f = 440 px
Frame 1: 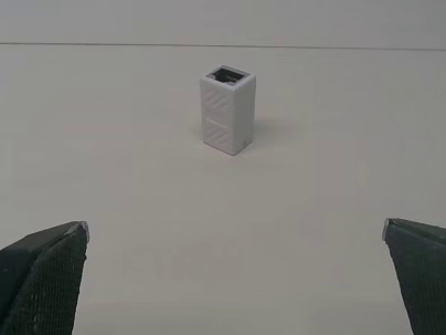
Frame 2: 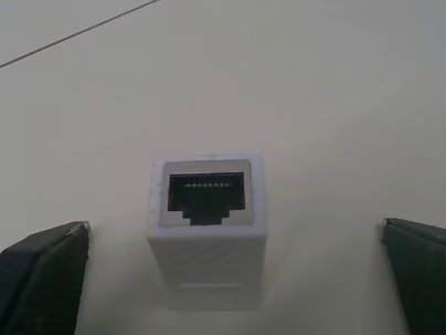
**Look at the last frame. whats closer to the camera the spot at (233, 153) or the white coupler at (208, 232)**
The white coupler at (208, 232) is nearer the lens.

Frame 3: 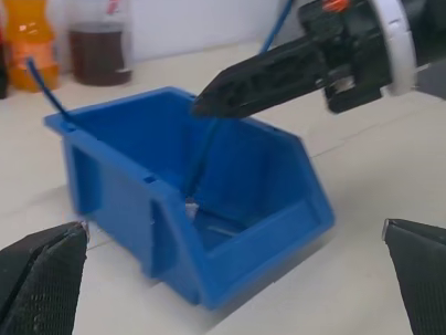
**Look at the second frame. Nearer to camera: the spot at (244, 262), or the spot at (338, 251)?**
The spot at (244, 262) is nearer.

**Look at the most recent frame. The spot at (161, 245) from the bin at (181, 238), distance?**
It comes to 38 mm.

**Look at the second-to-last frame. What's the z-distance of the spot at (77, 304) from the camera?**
86 mm, roughly.

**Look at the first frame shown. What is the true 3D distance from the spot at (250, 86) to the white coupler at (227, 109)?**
Just about 15 mm.

